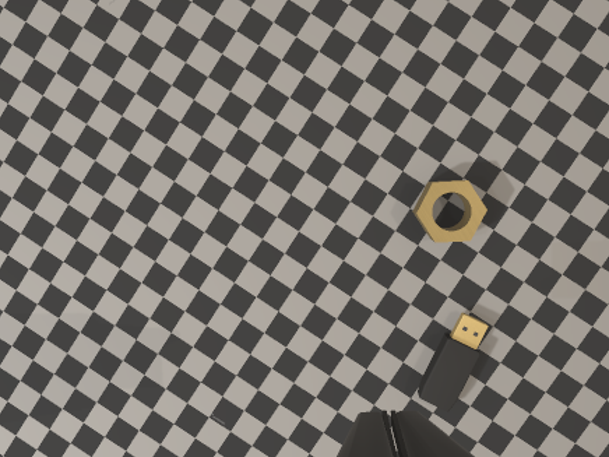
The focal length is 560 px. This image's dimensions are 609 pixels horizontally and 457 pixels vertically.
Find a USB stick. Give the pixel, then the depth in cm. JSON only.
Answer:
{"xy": [453, 362], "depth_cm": 24.5}

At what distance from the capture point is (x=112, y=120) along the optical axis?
254mm

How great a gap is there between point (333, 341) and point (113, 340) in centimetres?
10.3

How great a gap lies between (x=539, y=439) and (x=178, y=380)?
168mm

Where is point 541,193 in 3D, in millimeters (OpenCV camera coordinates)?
(105, -16, 244)

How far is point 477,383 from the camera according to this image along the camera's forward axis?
0.26 metres

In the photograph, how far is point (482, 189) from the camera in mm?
246

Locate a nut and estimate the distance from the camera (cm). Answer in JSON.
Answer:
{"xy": [468, 217], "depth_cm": 23.7}

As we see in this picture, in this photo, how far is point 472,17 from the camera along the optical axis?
0.783ft

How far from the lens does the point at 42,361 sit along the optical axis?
10.52 inches

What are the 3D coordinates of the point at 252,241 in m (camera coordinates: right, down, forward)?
(-0.024, 0.006, 0.255)

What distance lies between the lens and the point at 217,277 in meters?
0.26

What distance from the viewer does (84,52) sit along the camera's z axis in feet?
0.82

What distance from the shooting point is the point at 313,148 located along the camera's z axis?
0.816 ft
